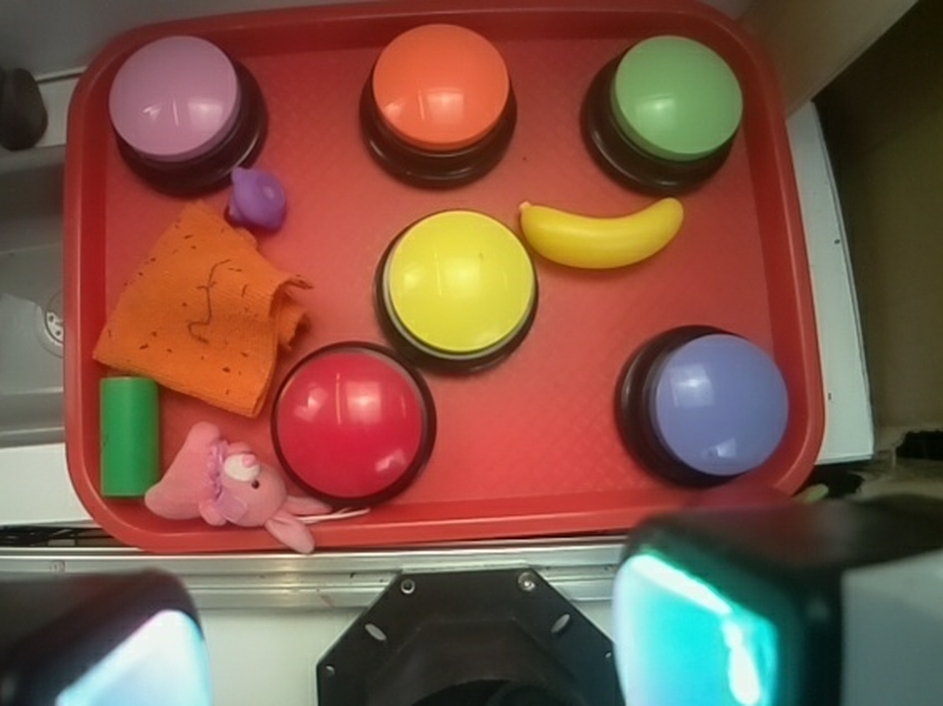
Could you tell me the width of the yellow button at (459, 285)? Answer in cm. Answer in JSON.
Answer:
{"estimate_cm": 8.0}
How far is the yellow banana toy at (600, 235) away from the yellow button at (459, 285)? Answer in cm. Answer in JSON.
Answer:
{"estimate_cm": 8.1}
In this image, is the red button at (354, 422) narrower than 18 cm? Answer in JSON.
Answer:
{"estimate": true}
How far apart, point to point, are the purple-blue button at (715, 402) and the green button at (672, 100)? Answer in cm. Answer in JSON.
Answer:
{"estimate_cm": 16.0}
